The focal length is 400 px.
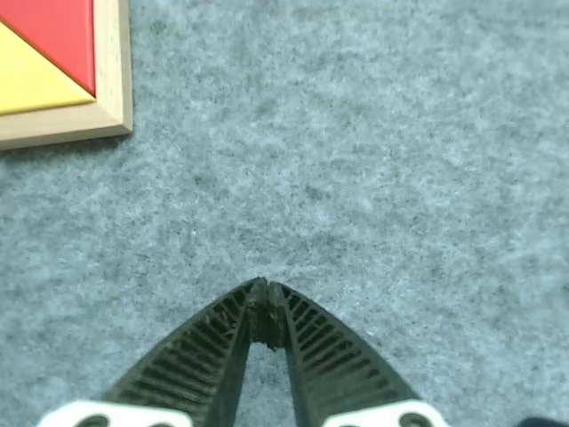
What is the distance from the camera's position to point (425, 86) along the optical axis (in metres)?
0.144

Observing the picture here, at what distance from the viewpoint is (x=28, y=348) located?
0.137 meters

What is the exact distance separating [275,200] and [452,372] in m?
0.081

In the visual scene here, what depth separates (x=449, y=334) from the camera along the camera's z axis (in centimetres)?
13.2

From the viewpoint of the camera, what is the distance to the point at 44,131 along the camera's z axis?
13.9 cm

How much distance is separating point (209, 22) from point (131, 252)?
0.295 ft

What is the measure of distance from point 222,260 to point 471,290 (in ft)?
0.276

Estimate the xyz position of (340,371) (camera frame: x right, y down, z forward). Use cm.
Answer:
(1.0, 3.4, 8.7)

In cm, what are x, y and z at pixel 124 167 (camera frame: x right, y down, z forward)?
(-6.2, -1.7, 14.5)

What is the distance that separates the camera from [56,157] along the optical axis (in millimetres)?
147

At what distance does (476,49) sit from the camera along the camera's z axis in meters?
0.146

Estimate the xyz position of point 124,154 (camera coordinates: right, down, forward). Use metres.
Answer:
(-0.062, -0.022, 0.146)

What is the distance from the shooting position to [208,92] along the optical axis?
0.148 m

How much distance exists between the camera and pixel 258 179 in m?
0.142

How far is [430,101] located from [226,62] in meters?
0.076

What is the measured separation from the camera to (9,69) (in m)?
0.143

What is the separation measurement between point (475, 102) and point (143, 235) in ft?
0.414

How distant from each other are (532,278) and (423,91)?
74mm
